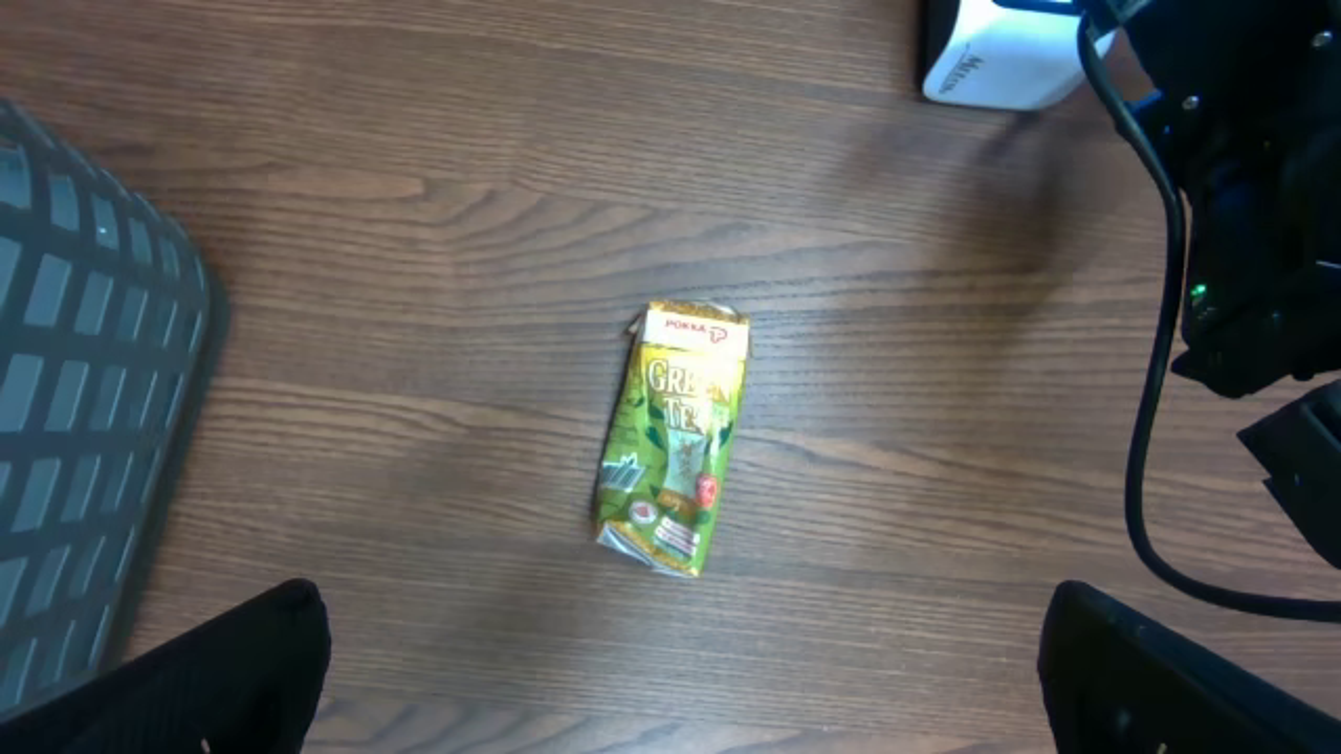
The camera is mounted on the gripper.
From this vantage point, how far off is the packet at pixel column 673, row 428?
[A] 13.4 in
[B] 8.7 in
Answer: [A] 13.4 in
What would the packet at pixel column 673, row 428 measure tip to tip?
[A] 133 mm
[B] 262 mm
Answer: [A] 133 mm
